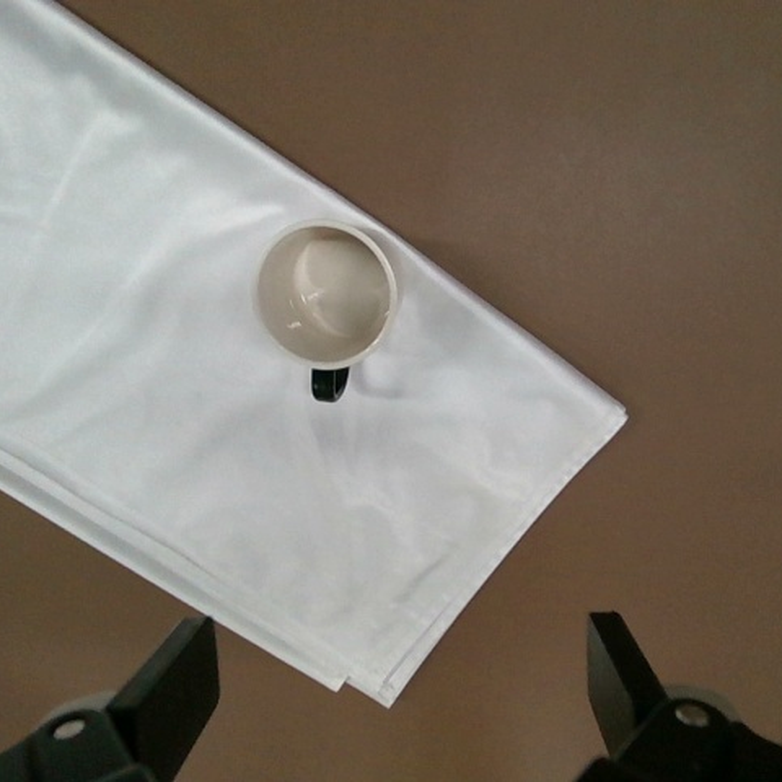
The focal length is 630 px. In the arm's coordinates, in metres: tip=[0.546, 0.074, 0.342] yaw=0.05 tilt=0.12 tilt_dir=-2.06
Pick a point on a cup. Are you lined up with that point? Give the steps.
Cup: pixel (328, 284)
Spot straight below the gripper: (454, 375)
Gap right in the image: about -0.096 m
Gap up in the image: about 0.071 m
Image right, in the arm's axes = (cos(yaw), sin(yaw)) = (cos(0.05), sin(0.05)) = (0.999, 0.050)
Image up, in the arm's axes = (-sin(yaw), cos(yaw)) = (-0.050, 0.999)
Move = gap right * image right + gap up * image up = -0.096 * (0.999, 0.050) + 0.071 * (-0.050, 0.999) = (-0.099, 0.066) m
New position = tip + move = (0.546, 0.074) + (-0.099, 0.066) = (0.447, 0.140) m
Length of the move = sqrt((-0.099)^2 + 0.066^2) = 0.119 m
Lined up (within 0.02 m)? 0.119 >= 0.02, so no
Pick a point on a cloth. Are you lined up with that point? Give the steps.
Cloth: pixel (106, 378)
Spot straight below the gripper: (454, 375)
Gap right in the image: about -0.281 m
Gap up in the image: about -0.002 m
Image right, in the arm's axes = (cos(yaw), sin(yaw)) = (cos(0.05), sin(0.05)) = (0.999, 0.050)
Image up, in the arm's axes = (-sin(yaw), cos(yaw)) = (-0.050, 0.999)
Move = gap right * image right + gap up * image up = -0.281 * (0.999, 0.050) + (-0.002) * (-0.050, 0.999) = (-0.281, -0.016) m
New position = tip + move = (0.546, 0.074) + (-0.281, -0.016) = (0.265, 0.058) m
Length of the move = sqrt((-0.281)^2 + (-0.016)^2) = 0.281 m
Lined up (within 0.02 m)? 0.281 >= 0.02, so no
